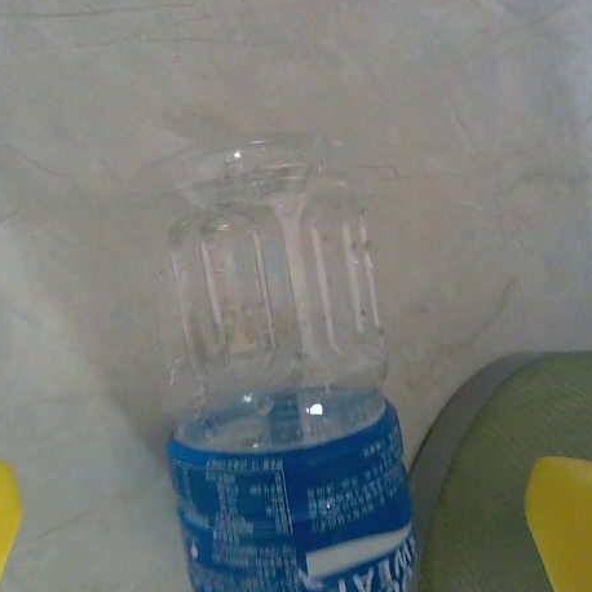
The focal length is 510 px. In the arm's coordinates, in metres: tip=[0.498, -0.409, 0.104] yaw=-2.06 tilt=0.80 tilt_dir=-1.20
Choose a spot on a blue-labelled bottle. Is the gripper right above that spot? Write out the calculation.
Blue-labelled bottle: pixel (288, 465)
Going straight down, the gripper lands at: (192, 456)
Gap right in the picture ≈ 0.015 m
Gap up in the picture ≈ -0.001 m
Picture right, in the arm's axes = (cos(yaw), sin(yaw)) = (cos(-2.06), sin(-2.06)) = (-0.470, -0.883)
Picture up, in the arm's axes = (-sin(yaw), cos(yaw)) = (0.883, -0.470)
Move = gap right × picture right + gap up × picture up = 0.015 × (-0.470, -0.883) + (-0.001) × (0.883, -0.470) = (-0.008, -0.013) m
Goal = tip + move = (0.498, -0.409) + (-0.008, -0.013) = (0.490, -0.422) m
Distance to move = √((-0.008)² + (-0.013)²) = 0.015 m
Lined up (within 0.02 m)? 0.015 < 0.02, so yes
